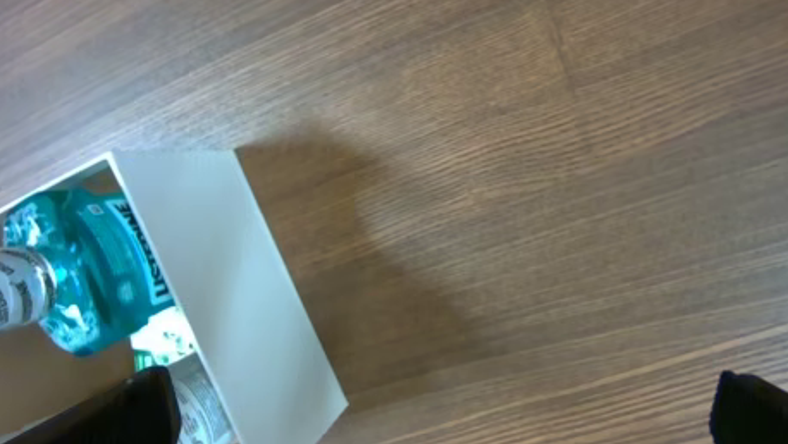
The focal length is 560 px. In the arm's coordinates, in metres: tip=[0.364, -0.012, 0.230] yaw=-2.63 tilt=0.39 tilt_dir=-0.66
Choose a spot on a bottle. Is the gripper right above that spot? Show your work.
Bottle: at (73, 279)
Going straight down, the gripper lands at: (526, 222)
Gap right in the image ≈ -0.185 m
Gap up in the image ≈ -0.013 m
Image right, in the arm's axes = (cos(yaw), sin(yaw)) = (cos(-2.63), sin(-2.63)) = (-0.872, -0.490)
Image up, in the arm's axes = (-sin(yaw), cos(yaw)) = (0.490, -0.872)
Move = gap right × image right + gap up × image up = -0.185 × (-0.872, -0.490) + (-0.013) × (0.490, -0.872) = (0.155, 0.102) m
Goal = tip + move = (0.364, -0.012) + (0.155, 0.102) = (0.519, 0.090) m
Distance to move = √(0.155² + 0.102²) = 0.186 m
Lined up (within 0.02 m)? 0.186 ≥ 0.02, so no
